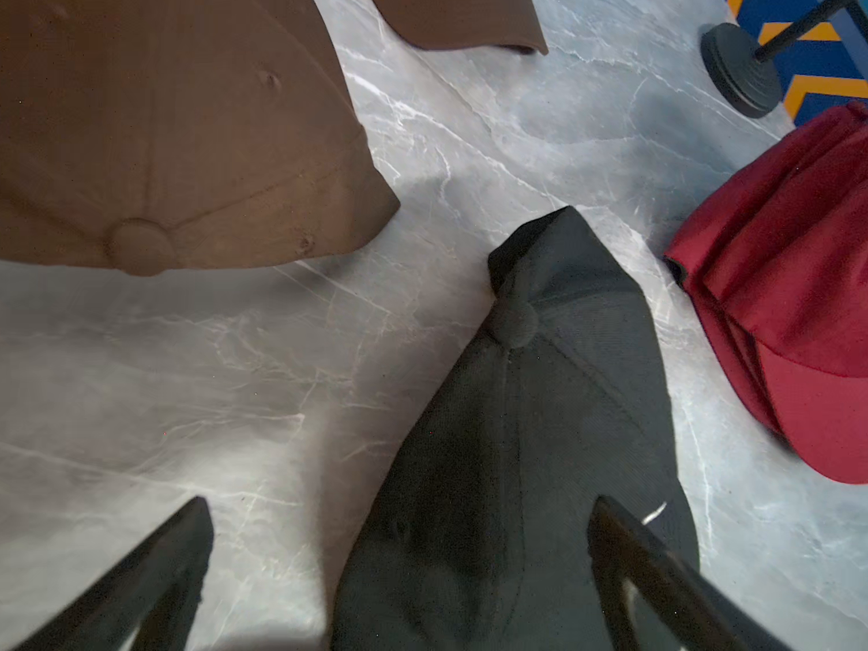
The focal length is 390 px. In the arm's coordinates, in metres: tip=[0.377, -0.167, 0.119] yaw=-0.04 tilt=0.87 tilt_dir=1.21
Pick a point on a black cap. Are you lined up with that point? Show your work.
Black cap: pixel (545, 426)
Spot straight below the gripper: (329, 482)
Offset right in the image ≈ 0.050 m
Offset up in the image ≈ 0.021 m
Image right, in the arm's axes = (cos(yaw), sin(yaw)) = (cos(-0.04), sin(-0.04)) = (0.999, -0.040)
Image up, in the arm's axes = (-sin(yaw), cos(yaw)) = (0.040, 0.999)
Move = offset right * image right + offset up * image up = 0.050 * (0.999, -0.040) + 0.021 * (0.040, 0.999) = (0.051, 0.019) m
New position = tip + move = (0.377, -0.167) + (0.051, 0.019) = (0.428, -0.148) m
Length of the move = sqrt(0.051^2 + 0.019^2) = 0.054 m
Lined up (within 0.02 m)? 0.054 >= 0.02, so no
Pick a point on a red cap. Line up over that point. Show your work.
Red cap: pixel (818, 255)
Spot straight below the gripper: (329, 482)
Offset right in the image ≈ 0.298 m
Offset up in the image ≈ 0.125 m
Image right, in the arm's axes = (cos(yaw), sin(yaw)) = (cos(-0.04), sin(-0.04)) = (0.999, -0.040)
Image up, in the arm's axes = (-sin(yaw), cos(yaw)) = (0.040, 0.999)
Move = offset right * image right + offset up * image up = 0.298 * (0.999, -0.040) + 0.125 * (0.040, 0.999) = (0.303, 0.113) m
New position = tip + move = (0.377, -0.167) + (0.303, 0.113) = (0.680, -0.054) m
Length of the move = sqrt(0.303^2 + 0.113^2) = 0.323 m
Lined up already (within 0.02 m)? 0.323 >= 0.02, so no
